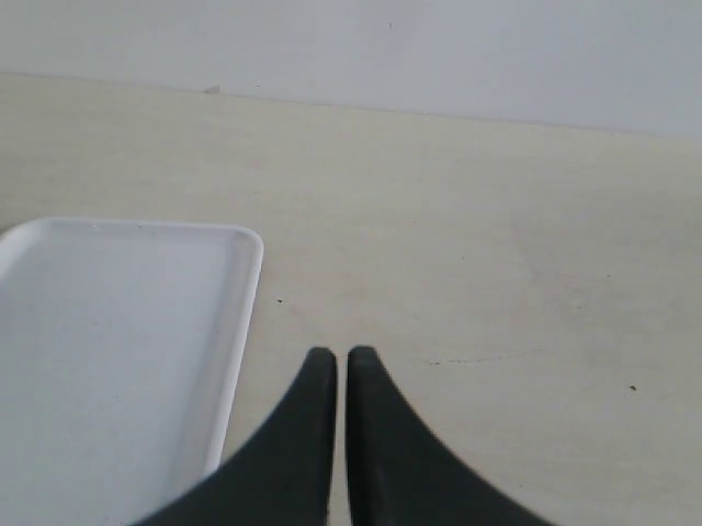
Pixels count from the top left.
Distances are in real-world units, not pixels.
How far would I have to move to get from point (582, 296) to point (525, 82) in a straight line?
32.9 cm
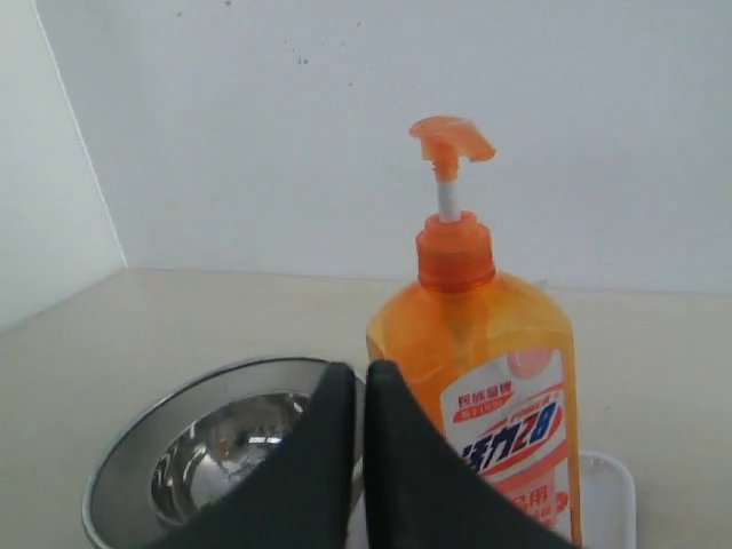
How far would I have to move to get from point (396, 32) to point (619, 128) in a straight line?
27.8 cm
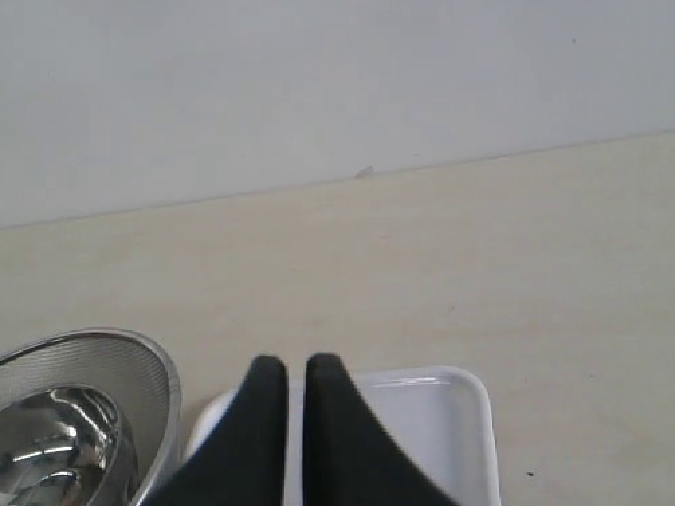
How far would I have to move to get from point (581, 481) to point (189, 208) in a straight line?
54.4 cm
